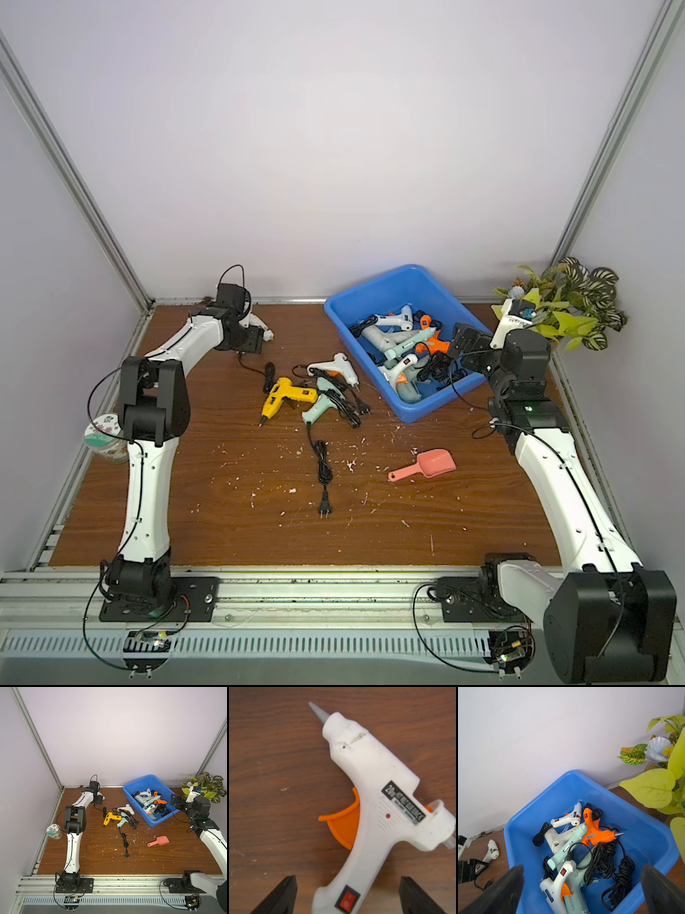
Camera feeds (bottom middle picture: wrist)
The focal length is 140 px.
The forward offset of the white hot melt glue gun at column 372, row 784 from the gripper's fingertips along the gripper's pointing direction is 0.8 inches.
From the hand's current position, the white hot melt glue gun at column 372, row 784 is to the right.
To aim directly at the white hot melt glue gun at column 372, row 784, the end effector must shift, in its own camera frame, up.
